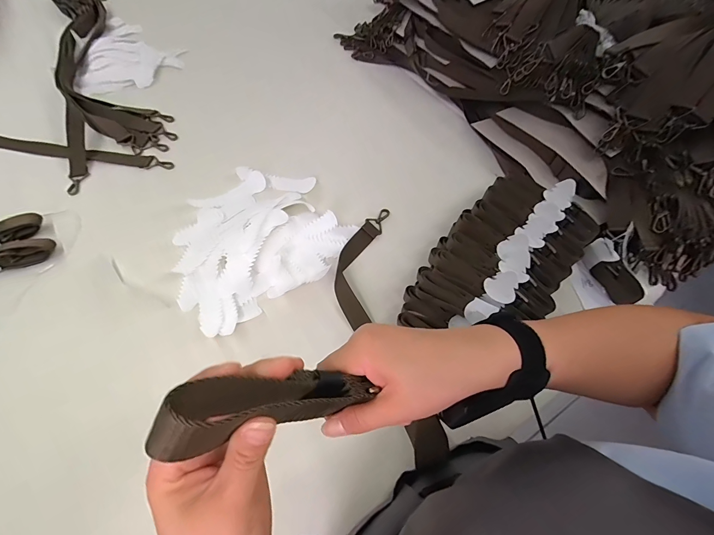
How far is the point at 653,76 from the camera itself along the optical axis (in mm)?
598

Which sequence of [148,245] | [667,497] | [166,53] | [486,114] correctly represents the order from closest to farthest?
[667,497]
[148,245]
[486,114]
[166,53]

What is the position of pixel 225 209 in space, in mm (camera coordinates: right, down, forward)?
(-276, -121, 721)

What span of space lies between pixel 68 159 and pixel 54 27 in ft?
2.291

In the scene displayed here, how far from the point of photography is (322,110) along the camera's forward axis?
0.955 metres

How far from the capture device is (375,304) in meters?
0.621

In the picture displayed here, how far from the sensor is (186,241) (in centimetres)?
67.4

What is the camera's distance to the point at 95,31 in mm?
1067

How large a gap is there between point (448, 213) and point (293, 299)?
1.161 ft

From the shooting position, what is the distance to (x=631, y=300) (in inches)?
23.39

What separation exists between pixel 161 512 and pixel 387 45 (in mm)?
1145

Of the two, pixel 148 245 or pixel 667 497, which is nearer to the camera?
pixel 667 497

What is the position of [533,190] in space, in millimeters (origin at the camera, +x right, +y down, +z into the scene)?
(341, -148, 665)

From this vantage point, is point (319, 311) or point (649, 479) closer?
point (649, 479)

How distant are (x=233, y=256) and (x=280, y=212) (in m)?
0.127

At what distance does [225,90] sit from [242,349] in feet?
2.494

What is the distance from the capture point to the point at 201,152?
829 mm

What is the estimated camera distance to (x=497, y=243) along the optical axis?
0.583 meters

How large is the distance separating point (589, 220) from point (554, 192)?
78mm

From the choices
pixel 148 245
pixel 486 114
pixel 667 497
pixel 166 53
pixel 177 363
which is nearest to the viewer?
pixel 667 497

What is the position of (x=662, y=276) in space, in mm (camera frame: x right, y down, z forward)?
(574, 17, 648)

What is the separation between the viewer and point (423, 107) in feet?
3.013

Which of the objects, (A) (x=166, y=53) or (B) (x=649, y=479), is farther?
(A) (x=166, y=53)
